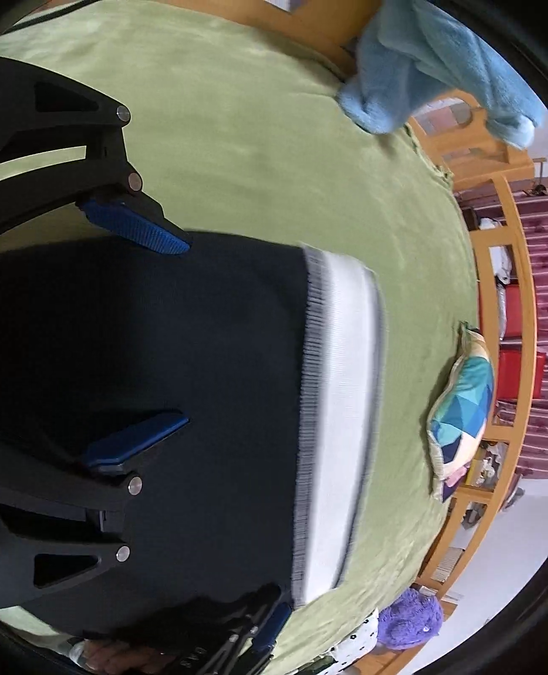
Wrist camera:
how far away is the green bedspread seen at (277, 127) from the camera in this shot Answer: about 19.8 centimetres
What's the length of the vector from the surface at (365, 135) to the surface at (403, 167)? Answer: about 14.1 centimetres
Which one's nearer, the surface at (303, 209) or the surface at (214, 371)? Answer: the surface at (214, 371)
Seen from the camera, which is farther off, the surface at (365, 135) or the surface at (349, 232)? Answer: the surface at (365, 135)
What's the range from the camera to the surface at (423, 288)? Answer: about 36.5 centimetres
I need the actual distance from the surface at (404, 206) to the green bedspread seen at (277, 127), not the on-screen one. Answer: about 27.7 centimetres
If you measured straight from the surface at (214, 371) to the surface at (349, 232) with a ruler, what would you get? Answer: about 20.9 centimetres
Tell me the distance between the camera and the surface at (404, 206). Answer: about 34.8 centimetres
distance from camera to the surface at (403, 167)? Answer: about 37.5 centimetres
